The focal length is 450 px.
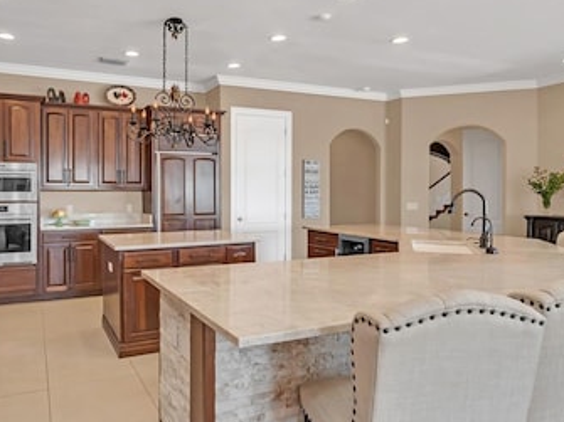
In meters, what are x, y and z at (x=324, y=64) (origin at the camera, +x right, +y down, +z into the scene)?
(0.49, -1.84, 5.73)

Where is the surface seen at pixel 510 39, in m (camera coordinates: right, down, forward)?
(2.33, -1.79, 5.00)

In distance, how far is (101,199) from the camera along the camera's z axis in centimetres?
586

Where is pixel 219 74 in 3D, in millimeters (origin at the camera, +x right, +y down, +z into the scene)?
(-868, -1844, 5978)

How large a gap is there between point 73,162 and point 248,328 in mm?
4721

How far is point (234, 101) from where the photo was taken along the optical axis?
621 centimetres

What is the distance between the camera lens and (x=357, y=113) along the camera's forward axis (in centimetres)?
729

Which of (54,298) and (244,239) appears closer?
(244,239)

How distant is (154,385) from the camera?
9.81ft

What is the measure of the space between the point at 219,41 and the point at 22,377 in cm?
359

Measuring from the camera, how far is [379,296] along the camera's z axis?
6.31 ft

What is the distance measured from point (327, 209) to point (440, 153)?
15.5 ft

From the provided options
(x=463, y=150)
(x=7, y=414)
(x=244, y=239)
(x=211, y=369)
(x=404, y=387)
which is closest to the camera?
(x=404, y=387)

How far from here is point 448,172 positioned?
34.8 feet

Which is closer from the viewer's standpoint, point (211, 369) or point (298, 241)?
point (211, 369)

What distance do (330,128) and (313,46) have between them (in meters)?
2.18

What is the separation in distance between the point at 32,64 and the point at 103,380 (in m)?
4.18

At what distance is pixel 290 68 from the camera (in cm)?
585

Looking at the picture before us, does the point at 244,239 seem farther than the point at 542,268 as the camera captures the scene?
Yes

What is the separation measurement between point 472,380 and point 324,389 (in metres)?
0.58

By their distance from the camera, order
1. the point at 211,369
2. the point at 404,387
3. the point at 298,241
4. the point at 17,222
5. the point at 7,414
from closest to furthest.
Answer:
the point at 404,387, the point at 211,369, the point at 7,414, the point at 17,222, the point at 298,241

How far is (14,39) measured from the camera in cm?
432

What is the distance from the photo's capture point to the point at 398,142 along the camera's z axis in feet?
23.5
